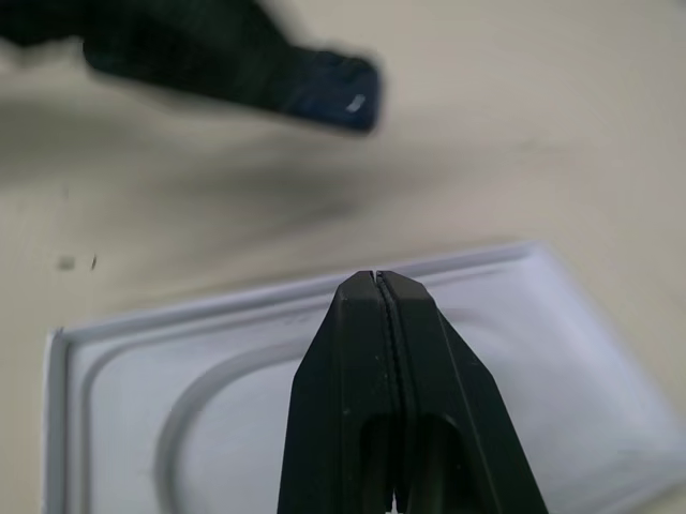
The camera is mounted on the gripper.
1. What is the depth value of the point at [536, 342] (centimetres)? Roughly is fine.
About 16 cm.
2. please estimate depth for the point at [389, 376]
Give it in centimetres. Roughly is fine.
About 6 cm.
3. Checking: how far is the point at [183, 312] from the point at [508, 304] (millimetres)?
About 124 mm.
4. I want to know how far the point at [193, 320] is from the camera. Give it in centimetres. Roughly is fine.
About 15 cm.
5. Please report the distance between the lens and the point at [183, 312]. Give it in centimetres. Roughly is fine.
About 15 cm.
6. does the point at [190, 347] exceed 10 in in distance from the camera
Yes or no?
No.
